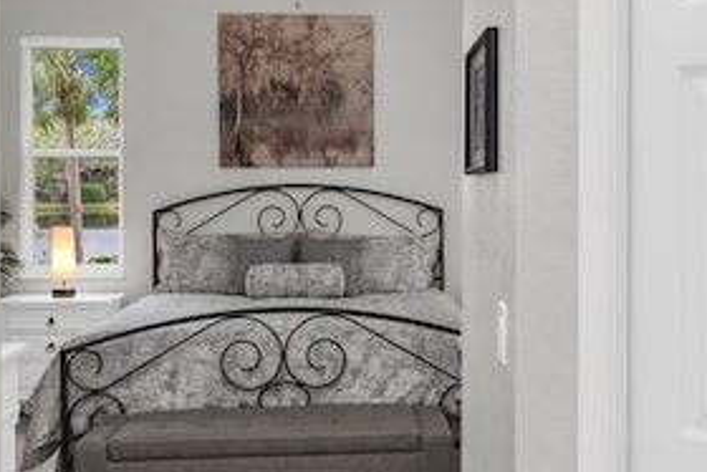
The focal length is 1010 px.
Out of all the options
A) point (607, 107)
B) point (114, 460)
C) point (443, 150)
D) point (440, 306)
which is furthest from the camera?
point (443, 150)

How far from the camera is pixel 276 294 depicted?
5.41 meters

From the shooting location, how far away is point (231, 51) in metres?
6.19

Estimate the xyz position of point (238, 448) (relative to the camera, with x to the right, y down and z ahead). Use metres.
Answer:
(-0.42, 0.79, 3.86)

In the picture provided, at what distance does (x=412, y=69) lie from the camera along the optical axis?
617cm

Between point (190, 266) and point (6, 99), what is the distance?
1.64 m

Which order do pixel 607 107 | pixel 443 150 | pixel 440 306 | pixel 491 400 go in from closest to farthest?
pixel 607 107 < pixel 491 400 < pixel 440 306 < pixel 443 150

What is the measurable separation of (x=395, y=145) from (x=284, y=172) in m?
0.70

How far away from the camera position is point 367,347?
4.22 metres

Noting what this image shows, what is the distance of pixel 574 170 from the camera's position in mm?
1643

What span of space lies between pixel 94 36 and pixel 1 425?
12.2 feet

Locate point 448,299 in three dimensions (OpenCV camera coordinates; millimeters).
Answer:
(523, 343, 5512)

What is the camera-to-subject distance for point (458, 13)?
20.1ft

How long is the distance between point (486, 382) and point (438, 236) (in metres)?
3.94

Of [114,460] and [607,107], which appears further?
[114,460]

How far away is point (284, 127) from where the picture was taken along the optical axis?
6219 millimetres

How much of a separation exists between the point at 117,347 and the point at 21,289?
2415mm

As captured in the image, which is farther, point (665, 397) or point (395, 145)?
point (395, 145)

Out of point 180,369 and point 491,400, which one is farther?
point 180,369

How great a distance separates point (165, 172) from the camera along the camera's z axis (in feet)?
20.4

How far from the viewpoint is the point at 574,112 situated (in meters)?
1.64

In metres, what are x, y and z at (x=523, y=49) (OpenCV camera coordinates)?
(0.29, -0.32, 1.69)

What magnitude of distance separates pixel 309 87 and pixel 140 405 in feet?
8.71
